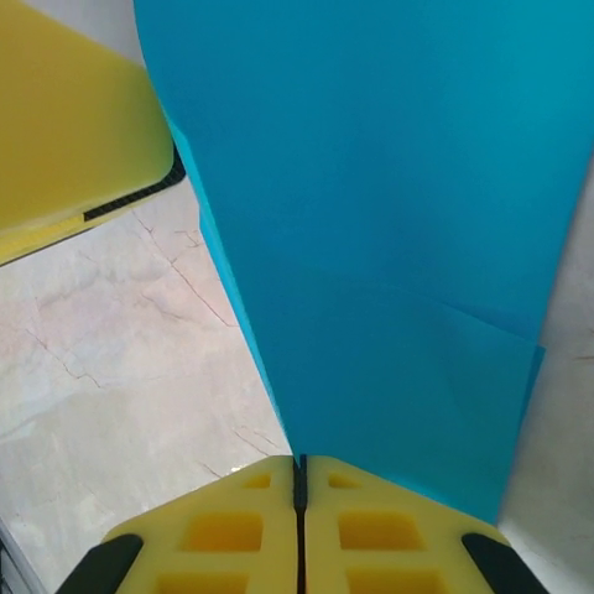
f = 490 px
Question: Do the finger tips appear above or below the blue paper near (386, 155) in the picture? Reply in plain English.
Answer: The finger tips appear below the blue paper near (386, 155) in the picture.

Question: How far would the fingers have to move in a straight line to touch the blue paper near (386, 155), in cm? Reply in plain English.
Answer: From the fingertips, the distance to the blue paper near (386, 155) comes to 6.4 centimetres.

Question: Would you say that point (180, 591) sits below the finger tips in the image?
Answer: Yes.

